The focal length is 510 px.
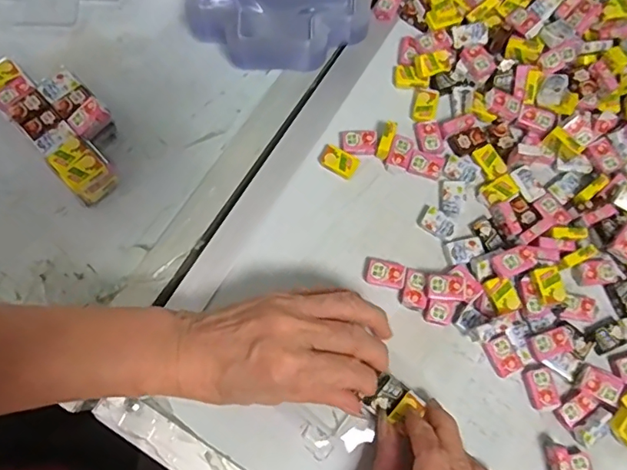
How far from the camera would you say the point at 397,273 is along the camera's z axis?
1.179ft

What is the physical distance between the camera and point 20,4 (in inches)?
16.63

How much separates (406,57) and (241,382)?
0.280m

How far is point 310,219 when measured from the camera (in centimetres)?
38.3

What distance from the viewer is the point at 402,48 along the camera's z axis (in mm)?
412

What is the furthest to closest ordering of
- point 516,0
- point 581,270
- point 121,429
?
1. point 516,0
2. point 581,270
3. point 121,429

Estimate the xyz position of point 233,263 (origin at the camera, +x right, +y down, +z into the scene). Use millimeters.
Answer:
(-57, 20, 366)

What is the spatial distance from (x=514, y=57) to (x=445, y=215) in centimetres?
13.4

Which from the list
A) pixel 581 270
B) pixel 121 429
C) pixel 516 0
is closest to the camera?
pixel 121 429

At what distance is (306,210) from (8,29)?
0.937 feet

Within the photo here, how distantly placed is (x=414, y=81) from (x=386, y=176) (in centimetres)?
8.1

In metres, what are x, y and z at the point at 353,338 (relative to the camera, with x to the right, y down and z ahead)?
(0.023, 0.060, 0.298)

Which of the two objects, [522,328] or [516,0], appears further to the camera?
[516,0]

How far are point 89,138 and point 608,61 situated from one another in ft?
1.261

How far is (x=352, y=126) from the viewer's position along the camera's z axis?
39.6 cm

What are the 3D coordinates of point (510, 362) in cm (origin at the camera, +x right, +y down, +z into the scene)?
(13.3, 8.6, 34.5)

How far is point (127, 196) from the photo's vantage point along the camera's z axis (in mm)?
382

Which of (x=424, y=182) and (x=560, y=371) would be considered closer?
(x=560, y=371)

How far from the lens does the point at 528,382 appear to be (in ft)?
1.125

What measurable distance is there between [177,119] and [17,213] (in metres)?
0.137

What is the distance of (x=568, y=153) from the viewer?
1.243ft

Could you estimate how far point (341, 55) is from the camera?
0.415 m

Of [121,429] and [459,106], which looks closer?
[121,429]
